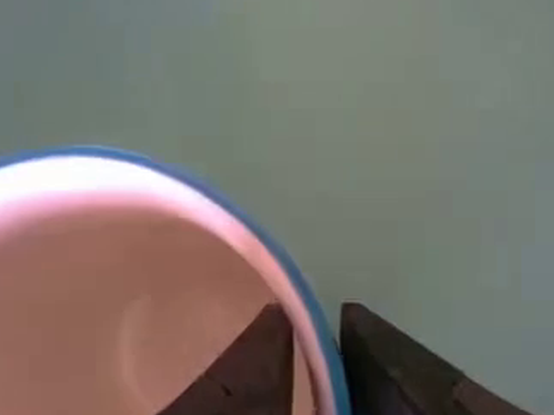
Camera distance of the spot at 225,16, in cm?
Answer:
Approx. 21.4 cm.
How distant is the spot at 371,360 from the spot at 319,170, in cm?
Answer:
Approx. 11.8 cm.
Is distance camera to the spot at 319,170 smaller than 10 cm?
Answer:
No.
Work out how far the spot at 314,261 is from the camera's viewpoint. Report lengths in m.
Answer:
Approx. 0.188 m.
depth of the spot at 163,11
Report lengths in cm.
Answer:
Approx. 22.0 cm.
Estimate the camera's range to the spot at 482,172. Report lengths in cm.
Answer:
Approx. 18.4 cm.
